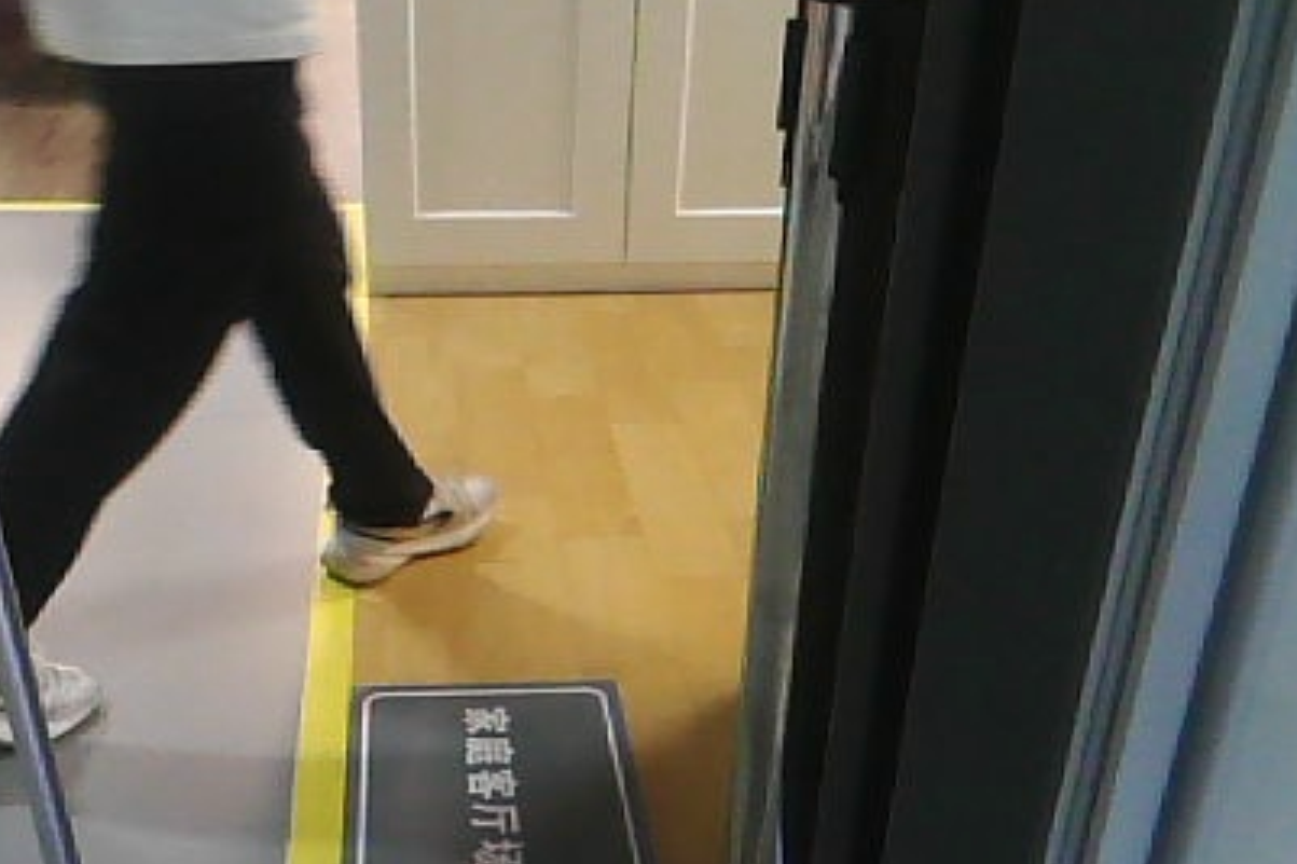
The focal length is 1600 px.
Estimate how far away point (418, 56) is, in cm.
289.2
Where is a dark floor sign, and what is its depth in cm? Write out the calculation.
Location: (496, 804)
Edge pixels: (351, 820), (642, 814)
Span in pixels = √((642 - 351)² + (820 - 814)²) = 291 px
Physical span ≈ 30.3 cm
Depth = focal length × physical span / span in pixels = 1600 × 30.3 / 291 = 166.6 cm
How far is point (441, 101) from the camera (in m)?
2.937
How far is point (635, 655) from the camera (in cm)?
194.8
